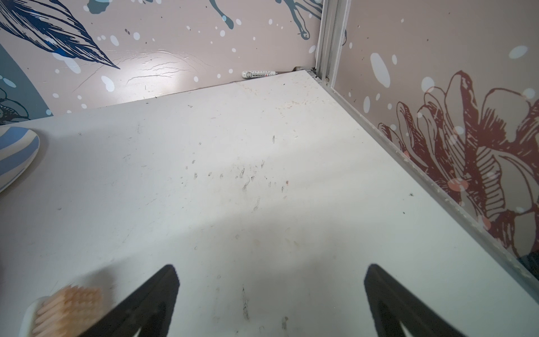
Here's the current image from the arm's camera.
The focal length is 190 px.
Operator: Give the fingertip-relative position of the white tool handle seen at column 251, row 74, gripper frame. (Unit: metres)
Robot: Left by 0.049 meters, then up by 0.070 meters, then forward by 0.435 meters.
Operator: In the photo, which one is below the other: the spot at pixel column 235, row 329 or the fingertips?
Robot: The spot at pixel column 235, row 329.
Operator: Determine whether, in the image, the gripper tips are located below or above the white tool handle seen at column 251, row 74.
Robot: Below.
